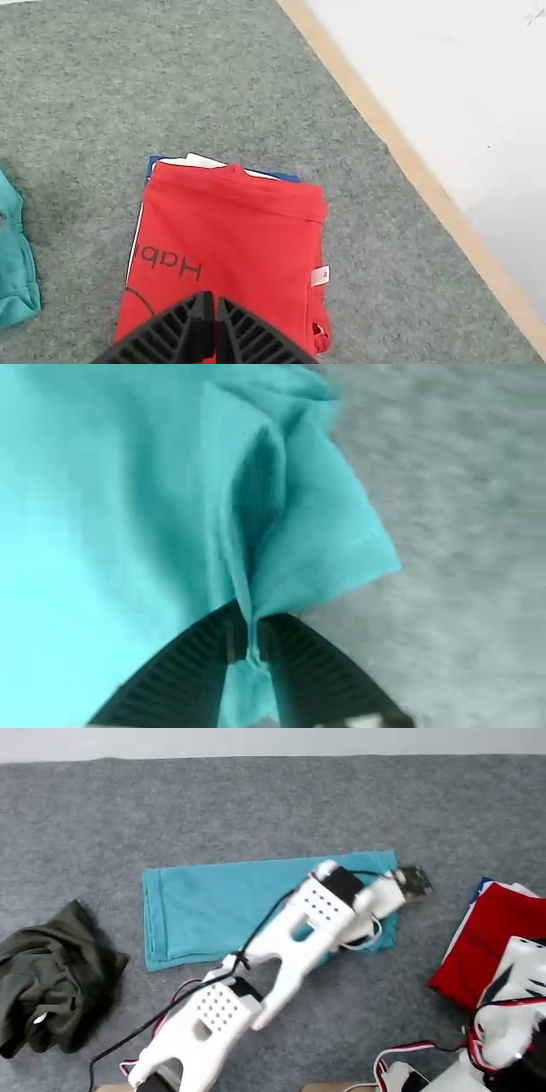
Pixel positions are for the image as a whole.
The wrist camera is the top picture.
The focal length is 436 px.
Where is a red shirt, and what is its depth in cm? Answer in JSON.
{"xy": [227, 243], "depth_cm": 35.1}
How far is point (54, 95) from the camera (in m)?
0.43
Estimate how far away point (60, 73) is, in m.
0.44
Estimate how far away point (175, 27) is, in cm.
51.1
